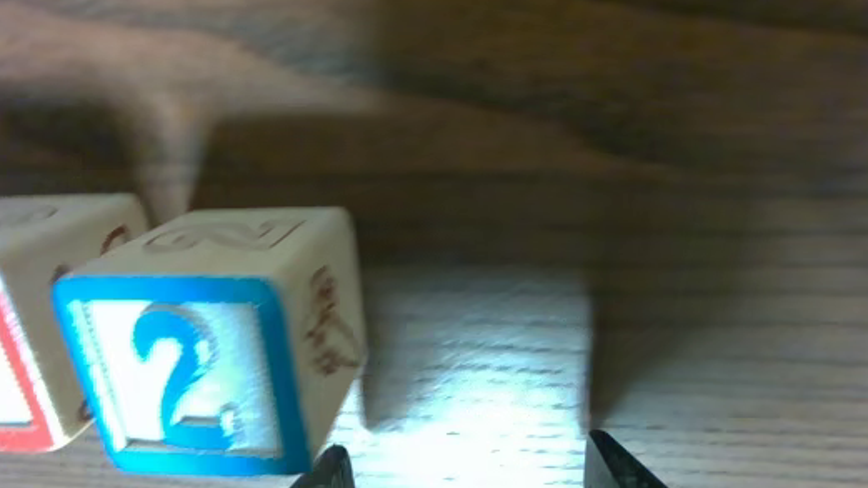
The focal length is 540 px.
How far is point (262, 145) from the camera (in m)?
0.086
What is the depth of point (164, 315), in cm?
6.6
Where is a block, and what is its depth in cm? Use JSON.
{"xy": [210, 317], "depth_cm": 6.6}
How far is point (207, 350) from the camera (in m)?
0.067
